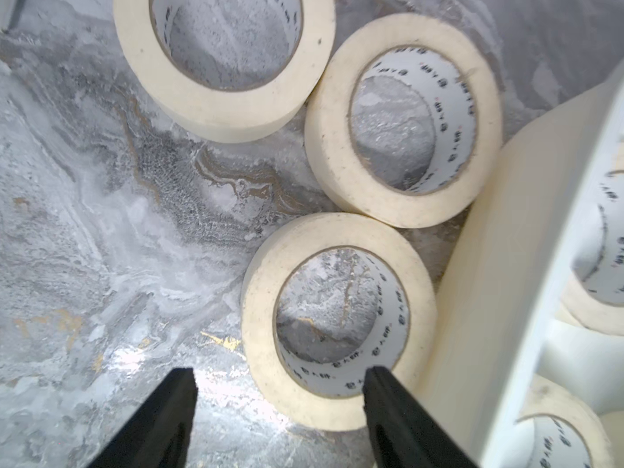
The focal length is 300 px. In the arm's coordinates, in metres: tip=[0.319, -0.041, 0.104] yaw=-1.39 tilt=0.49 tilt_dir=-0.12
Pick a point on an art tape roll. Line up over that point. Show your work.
Art tape roll: pixel (314, 391)
Going straight down, the gripper lands at: (261, 320)
Gap right in the picture ≈ 0.030 m
Gap up in the picture ≈ -0.040 m
Picture right, in the arm's axes = (cos(yaw), sin(yaw)) = (cos(-1.39), sin(-1.39)) = (0.180, -0.984)
Picture up, in the arm's axes = (-sin(yaw), cos(yaw)) = (0.984, 0.180)
Move = gap right × picture right + gap up × picture up = 0.030 × (0.180, -0.984) + (-0.040) × (0.984, 0.180) = (-0.034, -0.037) m
Target = tip + move = (0.319, -0.041) + (-0.034, -0.037) = (0.285, -0.078) m
Length of the move = √((-0.034)² + (-0.037)²) = 0.050 m
Lined up before the move (within 0.02 m)? 0.050 ≥ 0.02, so no
